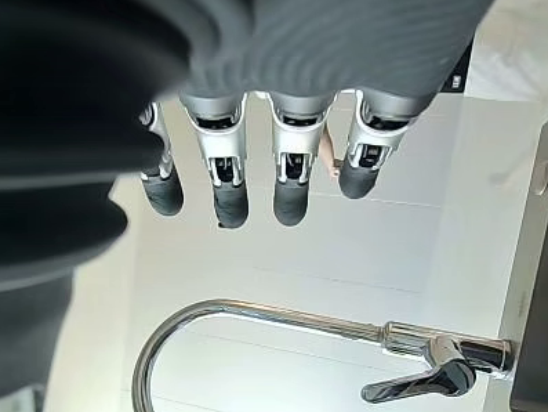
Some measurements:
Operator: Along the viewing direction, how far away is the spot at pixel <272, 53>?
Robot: 0.087 m
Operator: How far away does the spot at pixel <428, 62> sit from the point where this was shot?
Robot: 0.092 m
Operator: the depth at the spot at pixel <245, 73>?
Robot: 0.092 m
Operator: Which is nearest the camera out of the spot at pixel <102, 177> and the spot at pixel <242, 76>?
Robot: The spot at pixel <102, 177>
